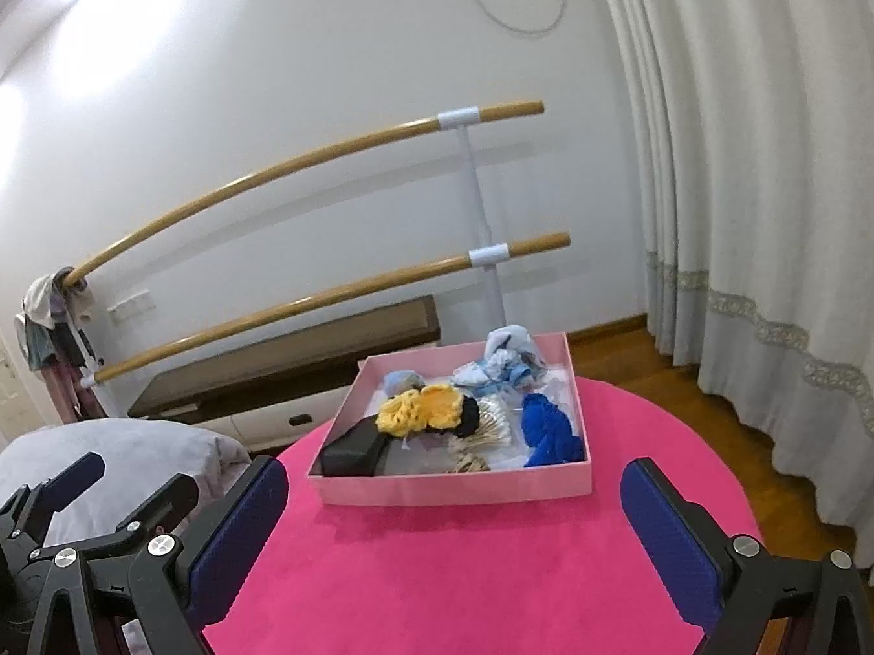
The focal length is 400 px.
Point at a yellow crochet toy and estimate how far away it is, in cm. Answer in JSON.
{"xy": [436, 407], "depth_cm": 40.5}
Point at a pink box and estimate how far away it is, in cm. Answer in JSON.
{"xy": [554, 480], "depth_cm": 32.8}
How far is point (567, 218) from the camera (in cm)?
154.8
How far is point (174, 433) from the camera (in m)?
0.65
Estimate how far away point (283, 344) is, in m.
1.52
